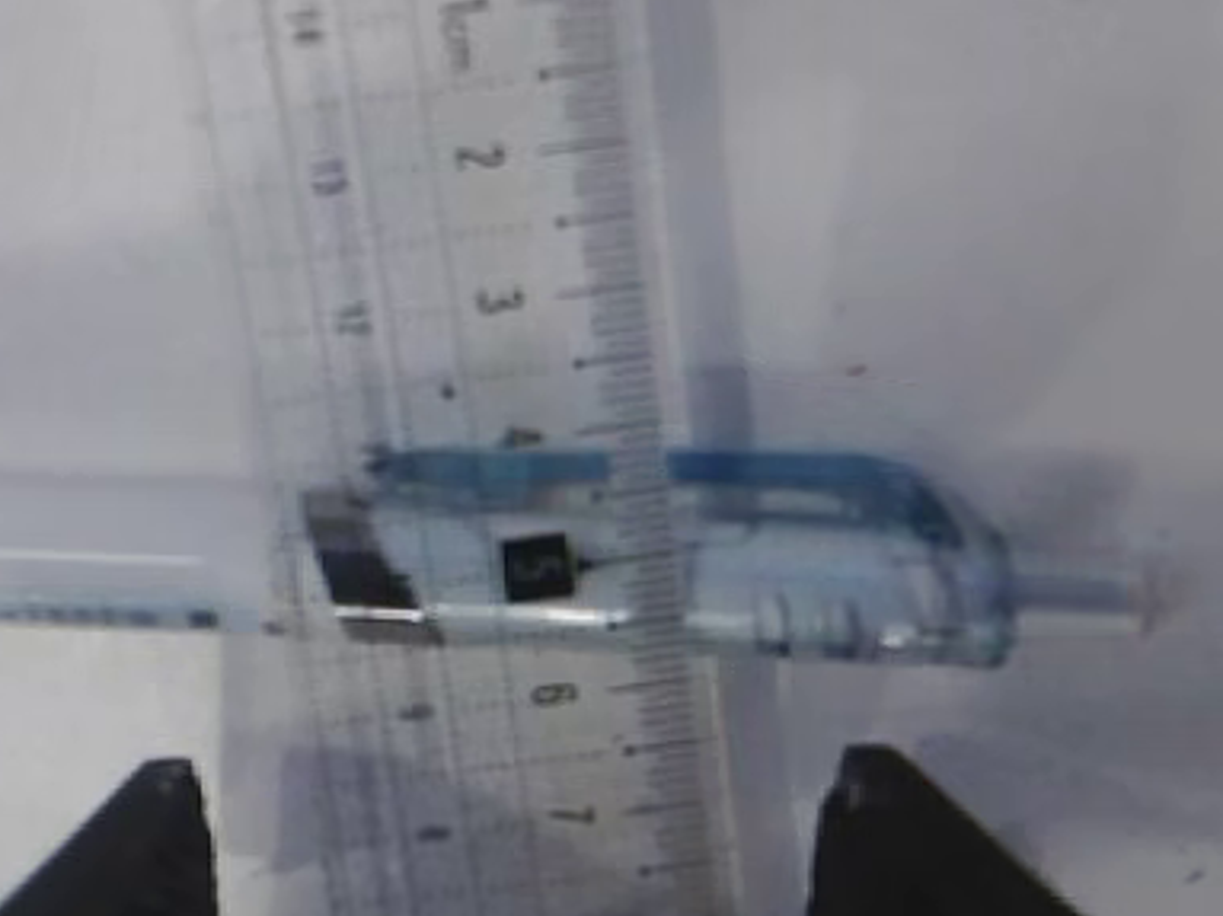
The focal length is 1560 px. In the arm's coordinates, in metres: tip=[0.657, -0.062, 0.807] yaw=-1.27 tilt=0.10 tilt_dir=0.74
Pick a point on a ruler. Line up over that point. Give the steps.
Ruler: at (467, 499)
Going straight down, the gripper lands at: (505, 769)
Offset right in the image ≈ -0.003 m
Offset up in the image ≈ 0.023 m
Image right, in the arm's axes = (cos(yaw), sin(yaw)) = (cos(-1.27), sin(-1.27)) = (0.296, -0.955)
Image up, in the arm's axes = (-sin(yaw), cos(yaw)) = (0.955, 0.296)
Move = offset right × image right + offset up × image up = -0.003 × (0.296, -0.955) + 0.023 × (0.955, 0.296) = (0.021, 0.010) m
Goal = tip + move = (0.657, -0.062) + (0.021, 0.010) = (0.678, -0.052) m
Length of the move = √(0.021² + 0.010²) = 0.023 m
Lined up to begin with (within 0.02 m)? 0.023 ≥ 0.02, so no
